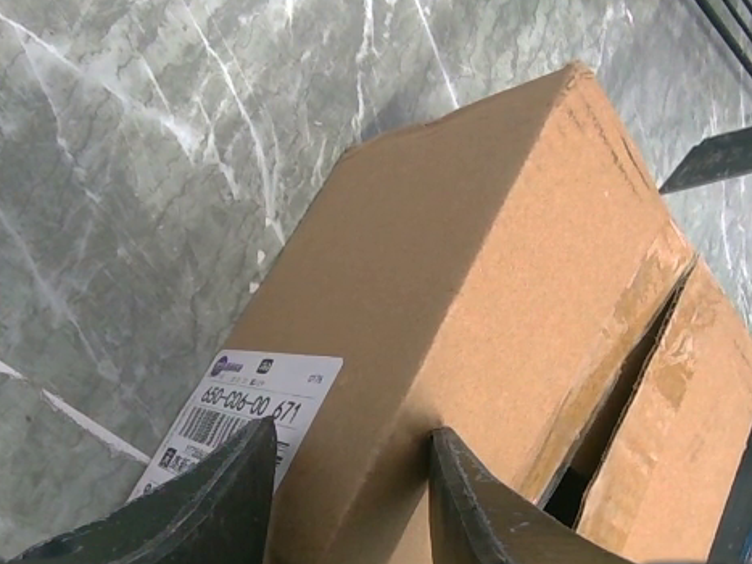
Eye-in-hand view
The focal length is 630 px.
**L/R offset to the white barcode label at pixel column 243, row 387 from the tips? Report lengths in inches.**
Maybe 1.3 inches to the left.

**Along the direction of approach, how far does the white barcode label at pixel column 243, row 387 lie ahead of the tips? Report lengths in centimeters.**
Roughly 3.4 centimeters.

